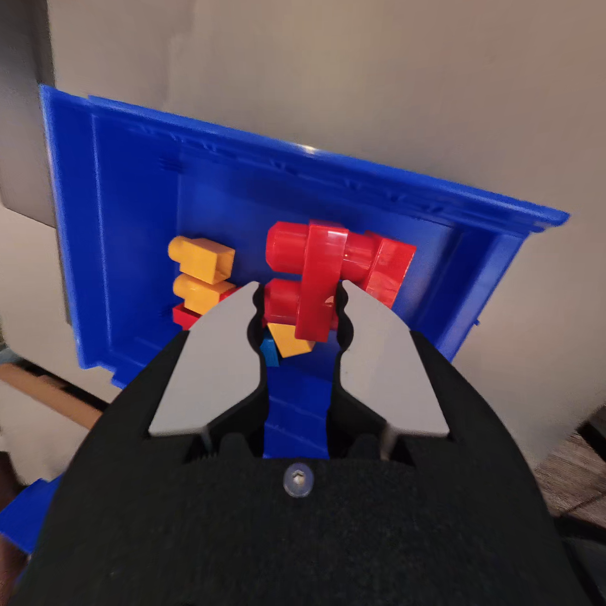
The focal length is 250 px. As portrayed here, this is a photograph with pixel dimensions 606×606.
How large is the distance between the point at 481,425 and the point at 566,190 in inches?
8.13

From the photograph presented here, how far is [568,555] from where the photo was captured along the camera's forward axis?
82.8 centimetres

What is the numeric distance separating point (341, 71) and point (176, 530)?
0.853 ft

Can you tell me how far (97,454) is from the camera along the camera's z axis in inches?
2.22

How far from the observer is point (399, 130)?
0.624 feet

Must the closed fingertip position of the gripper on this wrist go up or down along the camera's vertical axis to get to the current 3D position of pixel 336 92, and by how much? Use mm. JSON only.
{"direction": "up", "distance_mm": 151}

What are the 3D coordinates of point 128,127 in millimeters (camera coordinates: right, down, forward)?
(-124, -125, 182)

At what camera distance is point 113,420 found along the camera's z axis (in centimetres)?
6.3

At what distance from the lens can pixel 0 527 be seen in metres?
0.395

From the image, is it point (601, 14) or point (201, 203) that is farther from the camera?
point (201, 203)

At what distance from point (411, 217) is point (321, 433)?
0.657 ft

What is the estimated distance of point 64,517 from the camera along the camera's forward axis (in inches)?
1.87

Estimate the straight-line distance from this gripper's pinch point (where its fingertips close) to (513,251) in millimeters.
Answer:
129

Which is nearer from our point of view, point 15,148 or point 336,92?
point 336,92

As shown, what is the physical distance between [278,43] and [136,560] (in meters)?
0.284

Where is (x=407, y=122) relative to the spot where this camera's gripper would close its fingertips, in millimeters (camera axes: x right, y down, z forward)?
(78, -123, 44)

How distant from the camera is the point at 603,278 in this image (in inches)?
7.23

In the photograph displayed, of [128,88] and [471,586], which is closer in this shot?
[471,586]

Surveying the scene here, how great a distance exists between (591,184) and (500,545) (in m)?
0.237

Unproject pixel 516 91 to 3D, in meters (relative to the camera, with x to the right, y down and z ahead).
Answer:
(0.139, -0.137, 0.165)

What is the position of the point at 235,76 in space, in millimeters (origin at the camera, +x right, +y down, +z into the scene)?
(-56, -187, 209)

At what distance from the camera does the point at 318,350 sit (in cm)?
27.0

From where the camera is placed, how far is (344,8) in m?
0.176

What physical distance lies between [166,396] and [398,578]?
0.203 ft

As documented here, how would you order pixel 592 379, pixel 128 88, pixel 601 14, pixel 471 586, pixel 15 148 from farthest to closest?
pixel 15 148, pixel 128 88, pixel 592 379, pixel 601 14, pixel 471 586

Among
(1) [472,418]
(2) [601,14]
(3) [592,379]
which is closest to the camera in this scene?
(1) [472,418]

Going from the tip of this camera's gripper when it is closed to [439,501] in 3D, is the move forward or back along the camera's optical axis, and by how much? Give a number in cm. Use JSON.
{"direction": "back", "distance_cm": 9.7}
